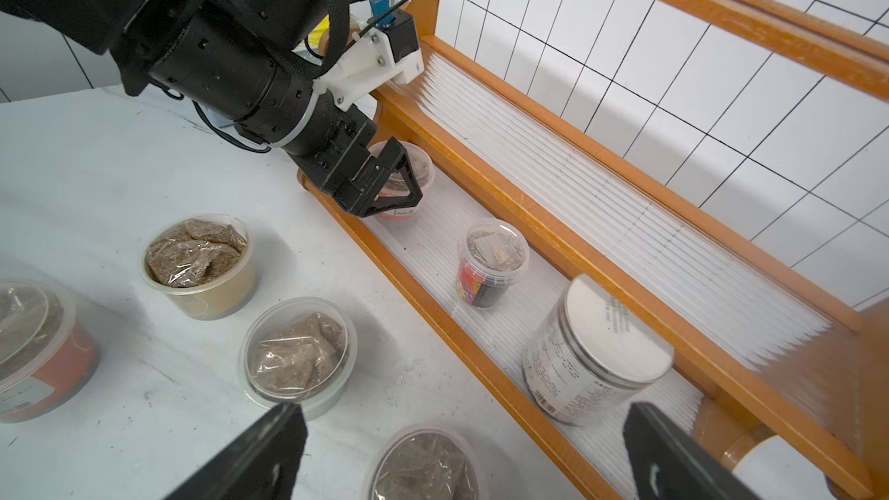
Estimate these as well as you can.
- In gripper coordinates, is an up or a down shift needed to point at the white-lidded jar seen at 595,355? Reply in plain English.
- It's down in the gripper's frame.
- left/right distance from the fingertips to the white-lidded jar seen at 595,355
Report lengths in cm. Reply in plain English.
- Around 8.6 centimeters right.
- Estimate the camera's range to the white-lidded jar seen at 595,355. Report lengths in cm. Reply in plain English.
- 22.8 centimeters from the camera.
